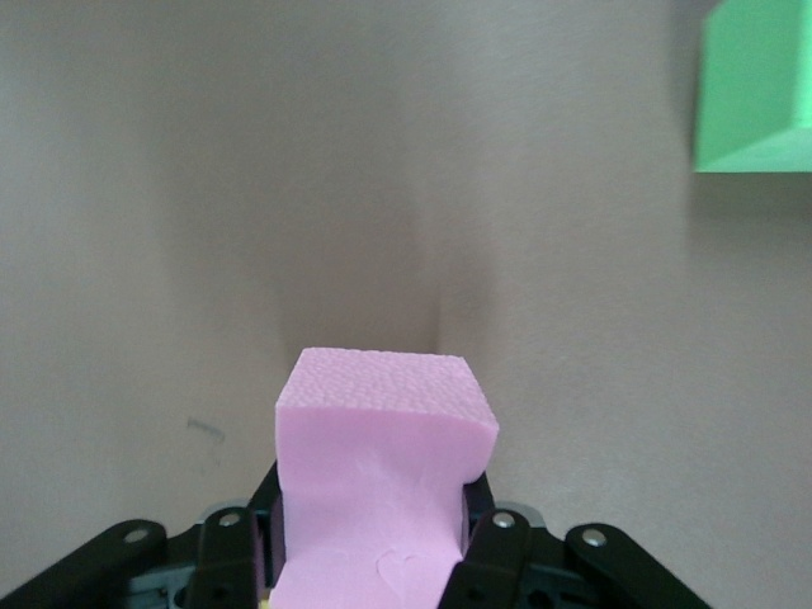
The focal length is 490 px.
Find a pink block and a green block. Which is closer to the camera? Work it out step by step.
Pink block: at (385, 434), depth: about 12.7 cm
Green block: at (754, 119), depth: about 16.1 cm
Compare the depths: 12.7 < 16.1
Closer: pink block
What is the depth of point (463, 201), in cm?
21.2
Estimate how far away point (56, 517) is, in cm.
24.6
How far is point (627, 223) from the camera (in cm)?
20.5
